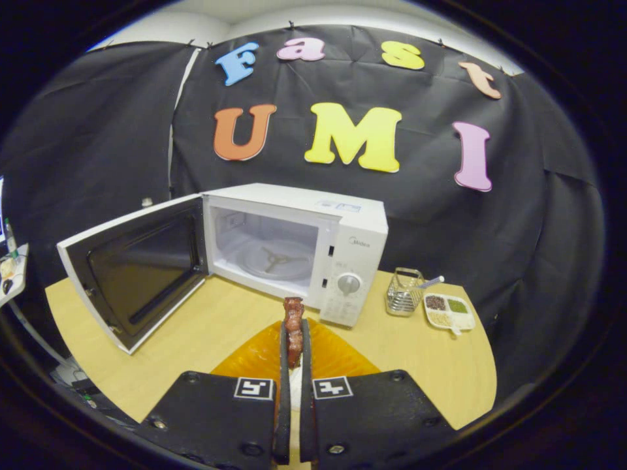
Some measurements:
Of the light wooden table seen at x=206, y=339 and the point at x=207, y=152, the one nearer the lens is the light wooden table seen at x=206, y=339.
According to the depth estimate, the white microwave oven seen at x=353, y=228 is 33 cm from the camera.
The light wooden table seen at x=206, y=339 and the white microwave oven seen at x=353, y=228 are 35 cm apart.
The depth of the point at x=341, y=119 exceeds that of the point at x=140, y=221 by 43 cm.
